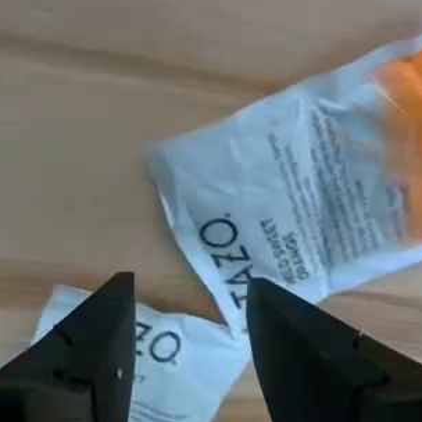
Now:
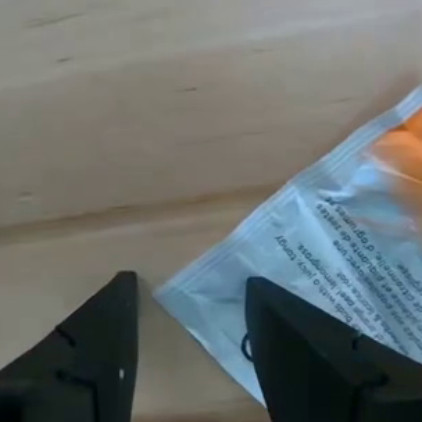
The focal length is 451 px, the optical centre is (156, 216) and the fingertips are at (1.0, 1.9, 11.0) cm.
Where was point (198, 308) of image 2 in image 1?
[175, 181]
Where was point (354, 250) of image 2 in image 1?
[325, 160]
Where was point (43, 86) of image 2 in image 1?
out of view
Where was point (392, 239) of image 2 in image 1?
[360, 157]
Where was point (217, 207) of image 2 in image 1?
[215, 88]
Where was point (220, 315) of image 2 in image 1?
[191, 196]
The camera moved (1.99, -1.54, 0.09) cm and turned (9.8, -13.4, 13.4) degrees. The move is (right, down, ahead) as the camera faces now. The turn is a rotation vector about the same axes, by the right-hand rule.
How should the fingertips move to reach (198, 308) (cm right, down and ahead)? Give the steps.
Match in image 1: (175, 181)
Lens distortion: small
Corrected for the turn = (175, 181) rotated by (-9.8, 13.4, -13.4) degrees = (283, 242)
Parallax in x = 283 - 198 = 85 px
Pixels from centre = 283 - 156 = 127 px
Depth = (focal length * move right - pixels from centre * move ahead) / parallax = (451 * 1.99 - 127 * 0.09) / 85 = (897.49 - 11.43) / 85 = 886.06 / 85 = 10.4 cm
Right of the camera = (x - centre x) * depth / focal length = (198 - 156) * 10.4 / 451 = 1.0 cm
Down from the camera = (y - centre y) * depth / focal length = (308 - 216) * 10.4 / 451 = 2.1 cm
Offset = (right, down, depth) - fingertips = (1.0, 2.1, 10.4) - (1.0, 1.9, 11.0) = (0.0, 0.2, -0.6) cm
Would closing now pinch that exact spot? yes
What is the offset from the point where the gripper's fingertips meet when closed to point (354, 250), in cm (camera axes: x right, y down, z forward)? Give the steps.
Match in image 1: (325, 160)
Lens distortion: small
Corrected for the turn = (325, 160) rotated by (-9.8, 13.4, -13.4) degrees = (444, 180)
Parallax in x = 444 - 354 = 90 px
Pixels from centre = 444 - 156 = 288 px
Depth = (focal length * move right - pixels from centre * move ahead) / parallax = (451 * 1.99 - 288 * 0.09) / 90 = (897.49 - 25.92) / 90 = 871.57 / 90 = 9.7 cm
Right of the camera = (x - centre x) * depth / focal length = (354 - 156) * 9.7 / 451 = 4.3 cm
Down from the camera = (y - centre y) * depth / focal length = (250 - 216) * 9.7 / 451 = 0.7 cm
Offset = (right, down, depth) - fingertips = (4.3, 0.7, 9.7) - (1.0, 1.9, 11.0) = (3.3, -1.2, -1.3) cm
Would closing now pinch that exact spot? maybe
